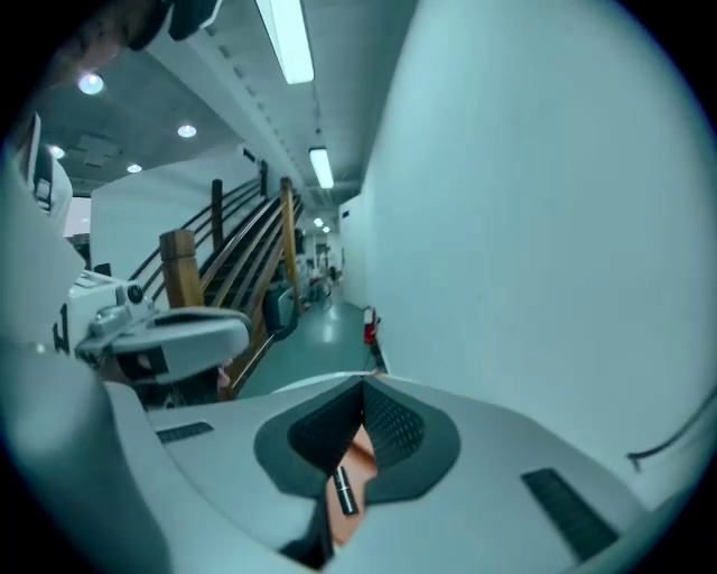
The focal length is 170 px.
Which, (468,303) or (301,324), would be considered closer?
(468,303)

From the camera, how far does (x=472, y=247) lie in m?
0.367

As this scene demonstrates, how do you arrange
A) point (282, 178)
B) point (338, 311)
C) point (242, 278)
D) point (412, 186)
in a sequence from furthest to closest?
point (338, 311), point (282, 178), point (242, 278), point (412, 186)

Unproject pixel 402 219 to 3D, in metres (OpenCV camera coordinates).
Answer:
(0.231, -0.395, 0.880)

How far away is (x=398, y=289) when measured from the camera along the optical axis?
106.4cm

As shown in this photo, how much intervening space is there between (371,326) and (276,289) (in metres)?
1.314

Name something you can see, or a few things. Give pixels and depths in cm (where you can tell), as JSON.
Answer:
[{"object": "black tube", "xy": [342, 490]}, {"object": "wooden staircase", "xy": [225, 280], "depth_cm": 113.4}]

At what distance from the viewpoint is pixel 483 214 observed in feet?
1.019

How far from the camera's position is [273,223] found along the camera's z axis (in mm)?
2247

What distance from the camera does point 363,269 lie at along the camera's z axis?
9.551 ft

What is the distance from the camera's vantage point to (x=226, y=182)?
239.9 centimetres

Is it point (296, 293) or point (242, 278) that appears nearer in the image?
point (242, 278)

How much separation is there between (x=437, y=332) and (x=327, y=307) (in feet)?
9.781

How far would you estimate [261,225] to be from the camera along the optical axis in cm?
178.5

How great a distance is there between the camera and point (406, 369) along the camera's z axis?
0.941m

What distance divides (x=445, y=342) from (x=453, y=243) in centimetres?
31.7

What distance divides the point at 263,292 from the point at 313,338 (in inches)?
35.90

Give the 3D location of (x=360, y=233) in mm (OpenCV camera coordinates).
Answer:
(-14, -965, 2782)
